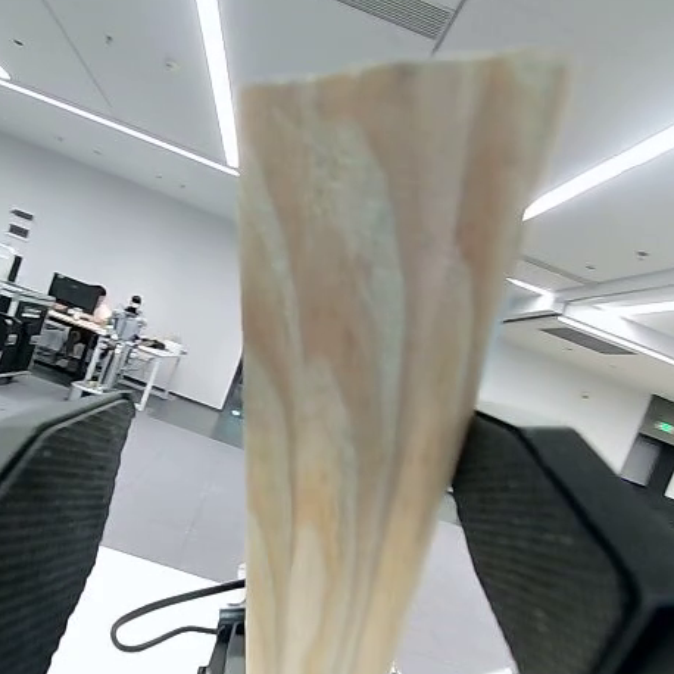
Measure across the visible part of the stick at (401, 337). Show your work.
Physical size ≈ 9.5 cm
Edge pixels: (401, 65), (401, 627)
Size in pixels = 627 - 65 = 562 px
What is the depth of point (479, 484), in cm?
7.3
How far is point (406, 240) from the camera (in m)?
0.06
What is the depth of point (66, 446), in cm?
7.1
